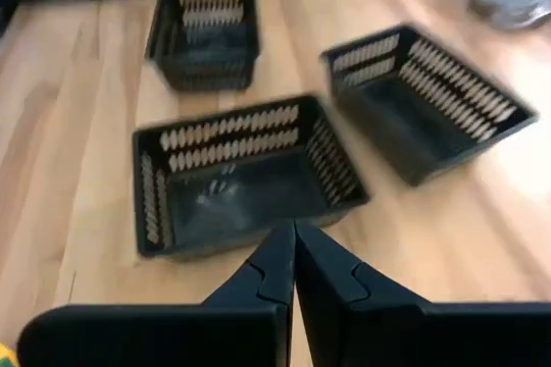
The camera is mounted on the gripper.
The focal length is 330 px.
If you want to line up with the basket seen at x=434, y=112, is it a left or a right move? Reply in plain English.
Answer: Relative to the gripper, the basket seen at x=434, y=112 is on the right.
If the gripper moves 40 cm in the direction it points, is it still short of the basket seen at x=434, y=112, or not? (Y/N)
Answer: N.
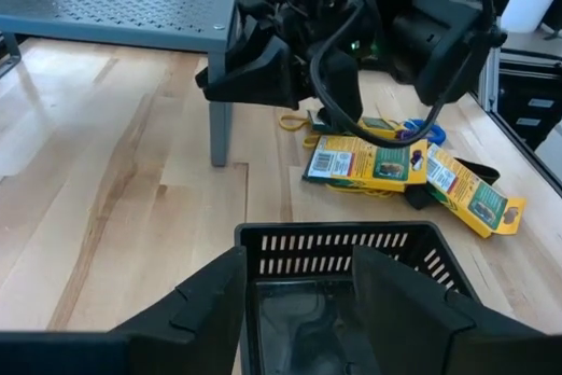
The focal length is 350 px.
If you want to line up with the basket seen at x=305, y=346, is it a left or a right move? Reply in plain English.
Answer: Relative to the gripper, the basket seen at x=305, y=346 is on the right.
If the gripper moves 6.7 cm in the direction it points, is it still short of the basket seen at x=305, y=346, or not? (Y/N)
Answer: Y.
